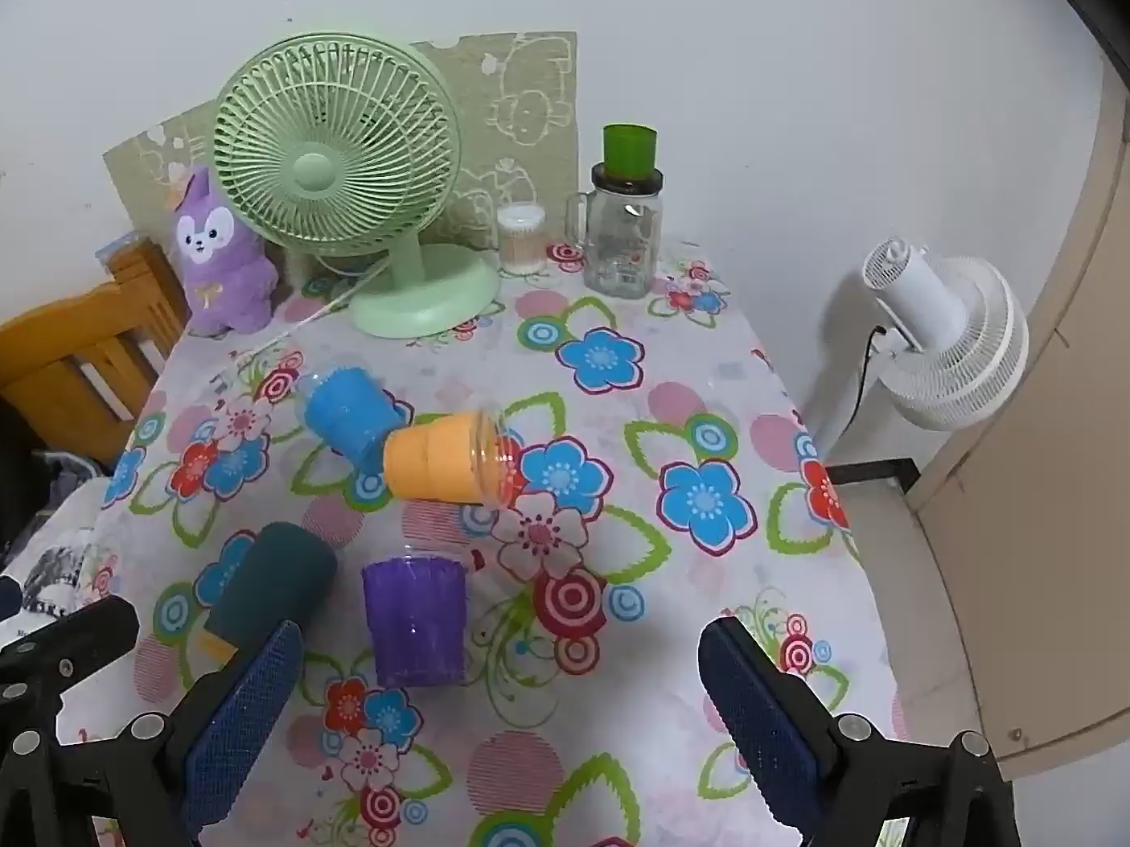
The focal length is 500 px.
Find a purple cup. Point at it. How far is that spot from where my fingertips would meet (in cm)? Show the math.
Where the fingertips would meet: at (503, 618), depth ≈ 12.9 cm
Purple cup: at (416, 598), depth ≈ 27.1 cm
Forward = object depth - fingertip depth = 27.1 - 12.9 = 14.2 cm
Right of the fingertips ≈ -4.8 cm
Down from the fingertips ≈ 2.9 cm
Total distance = √(forward² + right² + down²) = √(14.2² + (-4.8)² + 2.9²) = 15.3 cm
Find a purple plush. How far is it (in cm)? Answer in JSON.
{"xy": [228, 278], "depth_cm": 48.6}
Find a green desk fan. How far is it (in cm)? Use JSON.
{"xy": [335, 133], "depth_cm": 27.9}
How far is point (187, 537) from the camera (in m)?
0.38
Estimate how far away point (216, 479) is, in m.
0.42
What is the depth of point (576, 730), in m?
0.28
